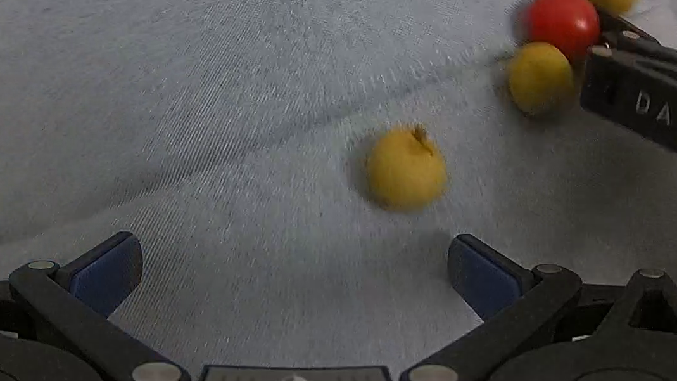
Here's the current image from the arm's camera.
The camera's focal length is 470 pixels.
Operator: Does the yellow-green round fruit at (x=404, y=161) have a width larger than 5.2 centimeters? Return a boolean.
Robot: False
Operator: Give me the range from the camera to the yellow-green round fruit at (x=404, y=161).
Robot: 14.3 centimeters
